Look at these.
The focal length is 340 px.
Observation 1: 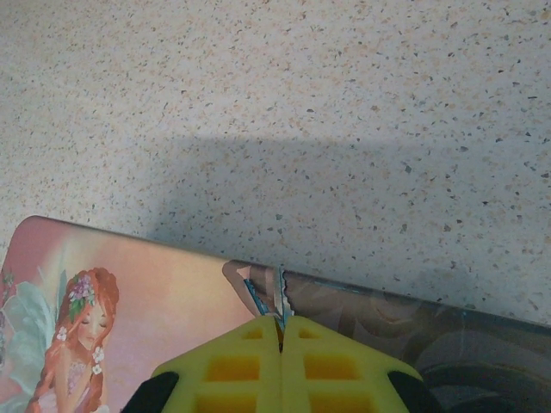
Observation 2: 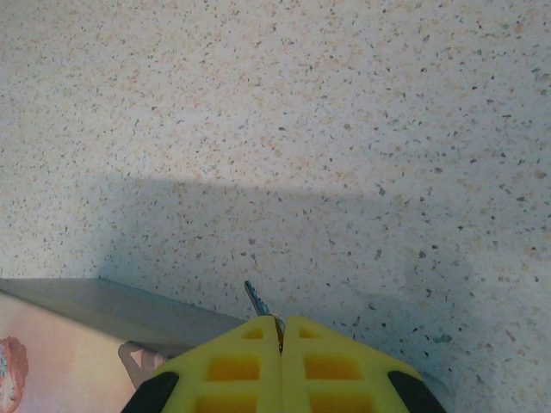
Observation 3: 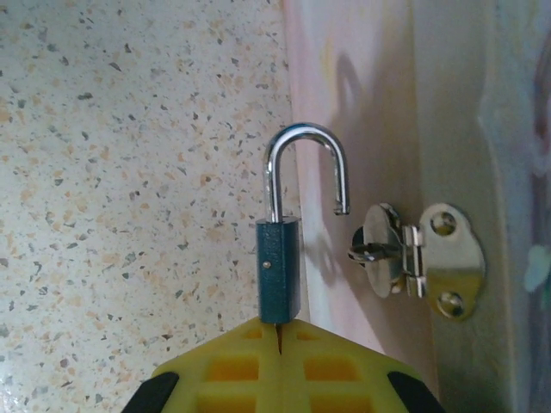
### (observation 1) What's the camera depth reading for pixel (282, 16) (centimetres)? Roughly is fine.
Approximately 24 centimeters.

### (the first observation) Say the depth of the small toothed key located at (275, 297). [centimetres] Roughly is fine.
Approximately 11 centimeters.

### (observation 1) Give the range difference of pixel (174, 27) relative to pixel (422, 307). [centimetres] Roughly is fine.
Approximately 19 centimeters.

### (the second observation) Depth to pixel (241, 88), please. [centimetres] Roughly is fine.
Approximately 22 centimeters.

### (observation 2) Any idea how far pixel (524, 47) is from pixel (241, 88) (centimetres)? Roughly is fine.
Approximately 15 centimeters.

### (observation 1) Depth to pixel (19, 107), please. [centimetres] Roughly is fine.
Approximately 36 centimeters.

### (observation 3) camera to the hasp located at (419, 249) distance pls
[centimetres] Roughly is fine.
Approximately 7 centimeters.

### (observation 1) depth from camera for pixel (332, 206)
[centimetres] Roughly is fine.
Approximately 19 centimeters.

